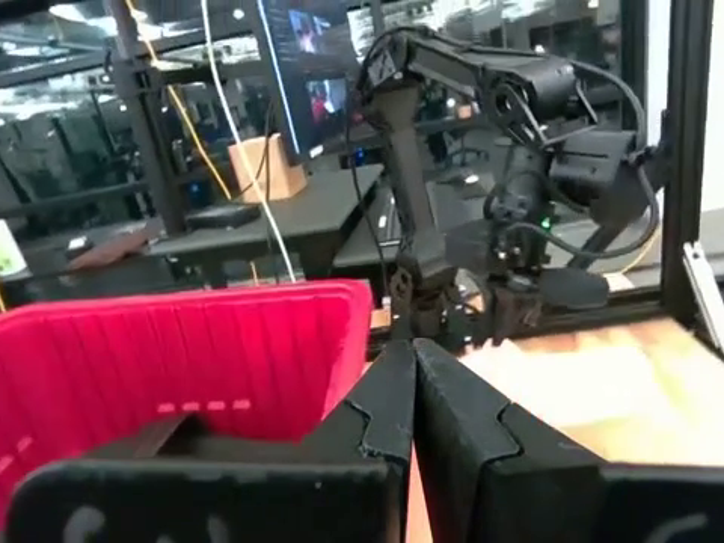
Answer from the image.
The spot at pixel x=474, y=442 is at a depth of 0.061 m.
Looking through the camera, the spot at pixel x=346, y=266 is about 1.042 m away.
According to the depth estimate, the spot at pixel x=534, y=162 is 0.460 m from the camera.
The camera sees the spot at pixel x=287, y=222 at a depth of 1.129 m.
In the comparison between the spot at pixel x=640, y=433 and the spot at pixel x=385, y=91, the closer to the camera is the spot at pixel x=640, y=433.
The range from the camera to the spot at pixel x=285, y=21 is 0.970 m.
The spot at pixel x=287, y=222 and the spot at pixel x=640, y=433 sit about 0.824 m from each other.
